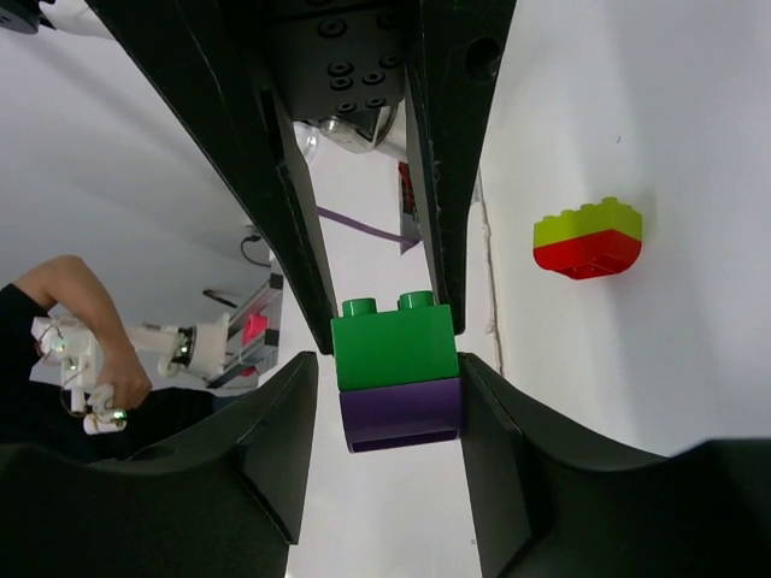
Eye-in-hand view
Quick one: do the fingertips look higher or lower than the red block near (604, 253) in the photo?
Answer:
lower
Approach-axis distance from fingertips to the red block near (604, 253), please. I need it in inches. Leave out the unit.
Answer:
5.0
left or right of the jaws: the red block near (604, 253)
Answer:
right
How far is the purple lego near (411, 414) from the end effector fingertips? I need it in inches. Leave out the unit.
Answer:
1.1
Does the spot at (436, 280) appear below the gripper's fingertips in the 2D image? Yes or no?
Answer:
no
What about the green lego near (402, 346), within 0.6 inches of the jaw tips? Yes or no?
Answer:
no
